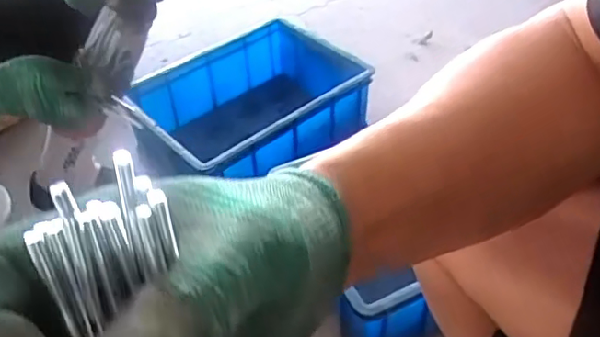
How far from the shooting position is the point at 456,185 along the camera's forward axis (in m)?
0.280

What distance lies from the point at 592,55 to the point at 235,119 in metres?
1.036

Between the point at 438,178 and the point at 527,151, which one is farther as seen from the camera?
the point at 527,151

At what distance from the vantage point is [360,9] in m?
1.620

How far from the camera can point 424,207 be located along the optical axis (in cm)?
26.7

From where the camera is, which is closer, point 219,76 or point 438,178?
point 438,178

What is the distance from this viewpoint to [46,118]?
23.69 inches

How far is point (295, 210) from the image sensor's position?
201mm

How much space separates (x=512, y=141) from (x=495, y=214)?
3.9 cm

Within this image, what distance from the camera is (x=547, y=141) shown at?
313mm

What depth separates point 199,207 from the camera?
0.607 feet

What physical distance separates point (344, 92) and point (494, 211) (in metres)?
0.754

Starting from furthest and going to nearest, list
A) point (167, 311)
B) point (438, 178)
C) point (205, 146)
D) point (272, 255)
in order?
point (205, 146), point (438, 178), point (272, 255), point (167, 311)

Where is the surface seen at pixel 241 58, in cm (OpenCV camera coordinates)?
(-12.6, -23.8, 125.1)

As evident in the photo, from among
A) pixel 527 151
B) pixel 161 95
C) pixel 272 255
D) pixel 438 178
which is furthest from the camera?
pixel 161 95

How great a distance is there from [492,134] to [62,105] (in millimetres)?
451

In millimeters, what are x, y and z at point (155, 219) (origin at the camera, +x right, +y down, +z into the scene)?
(-40, 14, 161)

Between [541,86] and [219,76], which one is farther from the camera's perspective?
[219,76]

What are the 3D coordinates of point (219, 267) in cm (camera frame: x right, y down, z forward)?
(-2.2, 2.8, 16.1)

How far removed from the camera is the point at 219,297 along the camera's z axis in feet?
0.511

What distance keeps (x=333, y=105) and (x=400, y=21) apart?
776mm

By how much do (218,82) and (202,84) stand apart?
0.127ft

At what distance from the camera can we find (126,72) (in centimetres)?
60.1
